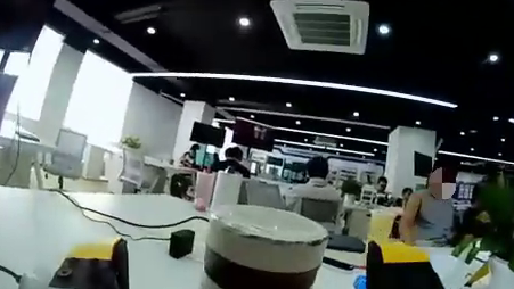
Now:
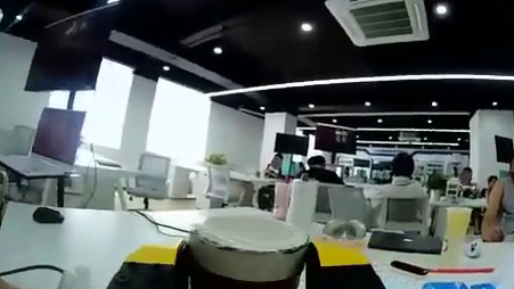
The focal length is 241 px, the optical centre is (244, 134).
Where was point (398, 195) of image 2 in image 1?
[313, 195]
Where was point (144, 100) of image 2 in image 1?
[68, 72]
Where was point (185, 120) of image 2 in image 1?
[105, 97]
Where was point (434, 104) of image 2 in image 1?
[356, 114]
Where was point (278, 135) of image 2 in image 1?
[196, 124]
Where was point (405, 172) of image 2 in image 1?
[320, 174]
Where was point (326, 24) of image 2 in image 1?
[265, 22]
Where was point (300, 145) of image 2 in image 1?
[216, 136]
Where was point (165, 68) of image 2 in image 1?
[95, 41]
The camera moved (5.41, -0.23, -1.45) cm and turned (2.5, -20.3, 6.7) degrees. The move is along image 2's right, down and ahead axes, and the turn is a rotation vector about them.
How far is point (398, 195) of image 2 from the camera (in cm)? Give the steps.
Match in image 1: (313, 195)
Lens distortion: too large to triangulate
Estimated depth: about 168.4 cm
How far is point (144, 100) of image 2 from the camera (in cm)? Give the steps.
Match in image 1: (68, 72)
Lens distortion: too large to triangulate
Estimated depth: about 493.1 cm
